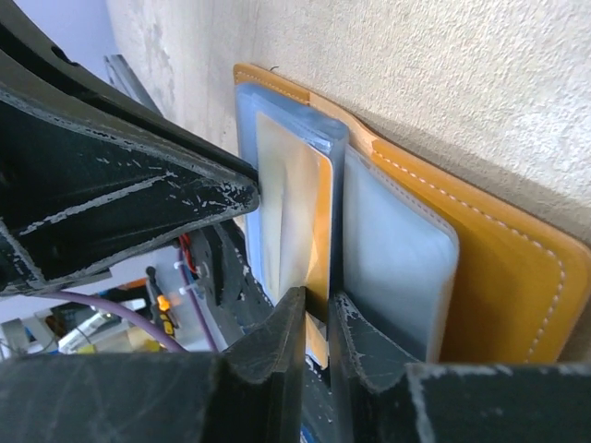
Seen from the camera, which is farther off, the spot at (483, 245) or the tan card seen at (292, 197)?
the tan card seen at (292, 197)
From the camera's viewpoint, is the spot at (278, 104) closer in than the spot at (275, 322)?
no
Who is nearer to the camera, the spot at (211, 38) or the spot at (427, 269)?
the spot at (427, 269)
